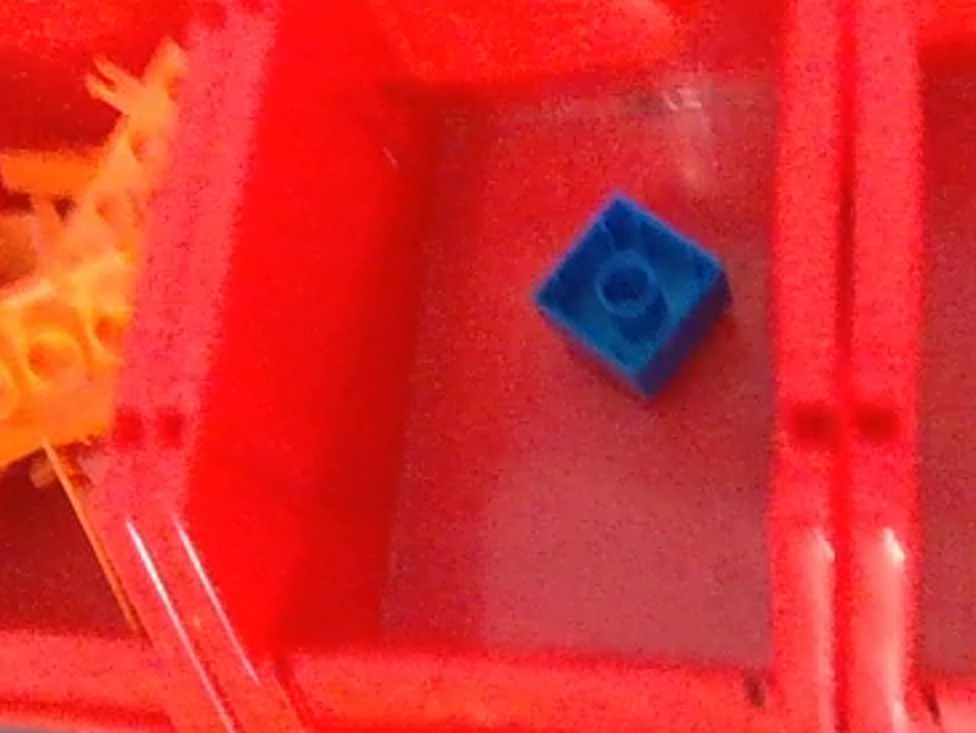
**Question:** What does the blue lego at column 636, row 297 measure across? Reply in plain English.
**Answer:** The width across the blue lego at column 636, row 297 works out to 35 millimeters.

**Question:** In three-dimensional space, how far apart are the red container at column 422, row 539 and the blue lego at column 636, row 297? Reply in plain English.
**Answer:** The straight-line distance between the red container at column 422, row 539 and the blue lego at column 636, row 297 is 77 millimeters.

